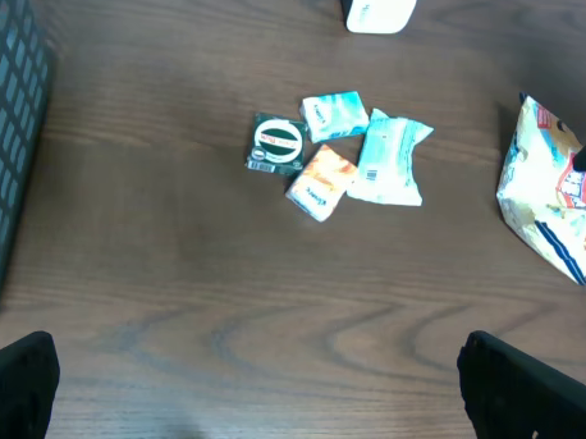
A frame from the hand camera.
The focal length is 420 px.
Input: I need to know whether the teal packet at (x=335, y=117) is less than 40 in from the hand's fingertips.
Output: Yep.
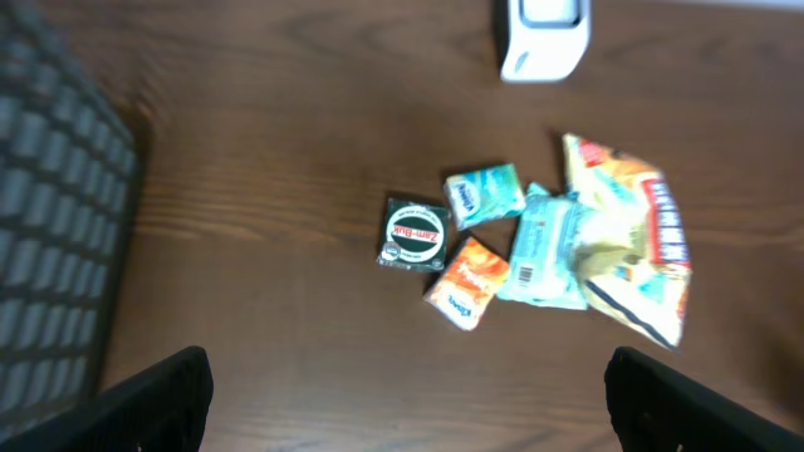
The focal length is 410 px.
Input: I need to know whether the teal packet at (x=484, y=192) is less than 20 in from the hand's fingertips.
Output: Yep.
